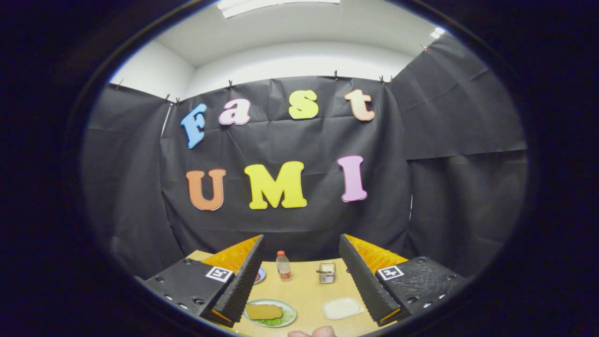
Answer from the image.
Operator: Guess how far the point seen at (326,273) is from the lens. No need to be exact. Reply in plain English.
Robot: 0.48 meters.
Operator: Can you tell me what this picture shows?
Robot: It is a fisheye view past two black and orange gripper fingers towards a table with a bottle, a plate and a few other items, with big coloured letters on a black curtain behind it.
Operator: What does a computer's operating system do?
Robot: It manages the computer's hardware and lets other programs run on it.
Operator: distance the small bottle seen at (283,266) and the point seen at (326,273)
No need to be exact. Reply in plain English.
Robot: I'd say 0.19 meters.
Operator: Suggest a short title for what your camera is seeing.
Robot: Colourful letters hang on a dark curtain above a table.
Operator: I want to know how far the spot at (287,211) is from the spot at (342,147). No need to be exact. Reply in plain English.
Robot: The distance is about 0.56 meters.
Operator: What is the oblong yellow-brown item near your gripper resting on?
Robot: It is resting on a plate on the table.
